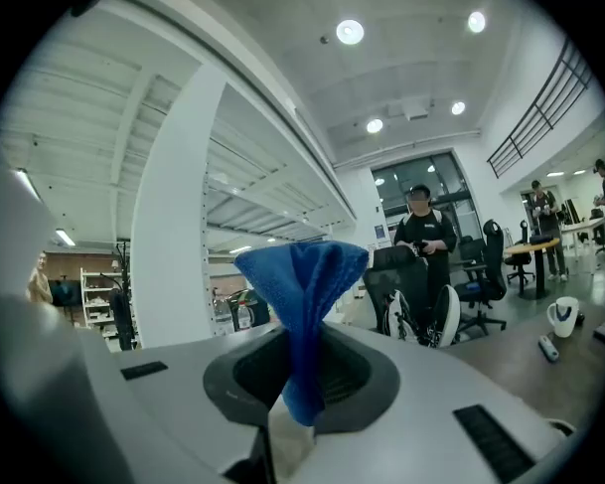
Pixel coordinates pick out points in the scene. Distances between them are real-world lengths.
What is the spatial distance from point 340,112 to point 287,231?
195.29 inches

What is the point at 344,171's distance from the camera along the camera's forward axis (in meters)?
5.744

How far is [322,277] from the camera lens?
0.095 metres

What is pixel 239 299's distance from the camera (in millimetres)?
946

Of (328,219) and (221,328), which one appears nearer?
(221,328)

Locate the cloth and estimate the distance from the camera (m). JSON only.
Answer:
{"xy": [301, 300], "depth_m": 0.091}

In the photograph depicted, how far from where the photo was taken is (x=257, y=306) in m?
0.957

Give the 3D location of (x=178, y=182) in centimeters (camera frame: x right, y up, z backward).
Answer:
(-43.4, 21.3, -42.1)

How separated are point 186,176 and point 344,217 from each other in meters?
4.162

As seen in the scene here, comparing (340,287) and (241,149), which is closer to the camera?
(340,287)

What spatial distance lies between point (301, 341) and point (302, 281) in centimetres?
3.8

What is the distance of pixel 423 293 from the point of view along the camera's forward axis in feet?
2.944

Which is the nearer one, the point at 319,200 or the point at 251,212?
the point at 251,212

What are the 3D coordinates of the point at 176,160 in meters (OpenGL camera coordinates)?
(-0.458, 0.301, -0.416)

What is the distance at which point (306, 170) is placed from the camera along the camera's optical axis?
1.935m

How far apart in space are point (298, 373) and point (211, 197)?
93.5 centimetres

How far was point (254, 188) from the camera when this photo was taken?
2375 mm

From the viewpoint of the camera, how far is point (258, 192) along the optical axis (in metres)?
2.326
